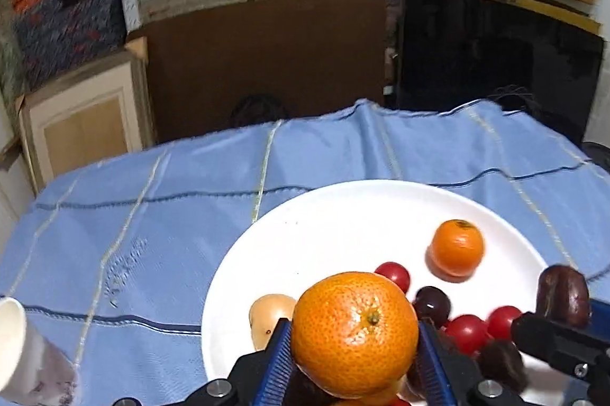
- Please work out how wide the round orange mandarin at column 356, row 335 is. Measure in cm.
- 4.3 cm
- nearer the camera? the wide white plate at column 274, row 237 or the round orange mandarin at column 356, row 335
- the round orange mandarin
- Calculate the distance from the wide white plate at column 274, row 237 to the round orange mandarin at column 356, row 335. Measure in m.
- 0.175 m
